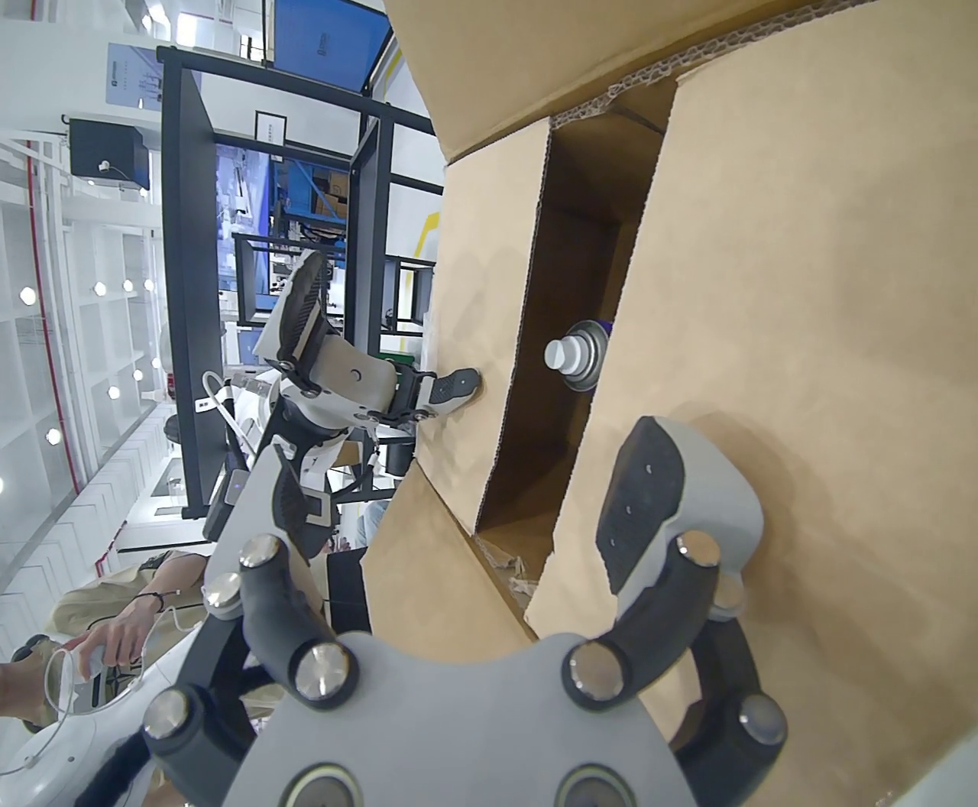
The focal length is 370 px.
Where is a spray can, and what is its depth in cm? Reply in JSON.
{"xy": [575, 357], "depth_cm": 20.1}
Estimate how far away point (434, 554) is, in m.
0.261
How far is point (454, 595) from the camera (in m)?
0.232
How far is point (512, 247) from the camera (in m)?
0.208
